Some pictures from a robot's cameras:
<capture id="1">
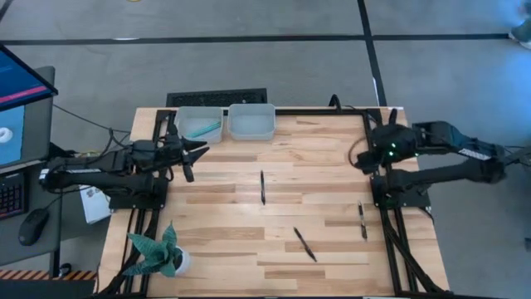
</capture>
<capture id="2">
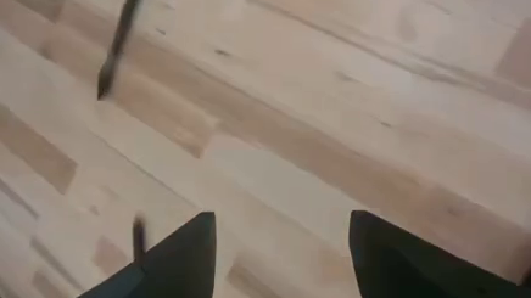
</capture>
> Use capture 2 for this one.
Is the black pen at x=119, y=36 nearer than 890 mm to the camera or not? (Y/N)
Y.
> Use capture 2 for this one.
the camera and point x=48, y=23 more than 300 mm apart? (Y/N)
Y.
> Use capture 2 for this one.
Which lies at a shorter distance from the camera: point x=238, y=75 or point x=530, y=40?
Point x=530, y=40.
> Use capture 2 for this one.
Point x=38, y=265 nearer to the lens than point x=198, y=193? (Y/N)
N.
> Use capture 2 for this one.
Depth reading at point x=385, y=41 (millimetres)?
~326 mm.
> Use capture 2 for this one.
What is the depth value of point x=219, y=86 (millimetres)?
~388 mm.
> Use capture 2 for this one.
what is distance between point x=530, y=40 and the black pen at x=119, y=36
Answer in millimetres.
~389 mm.
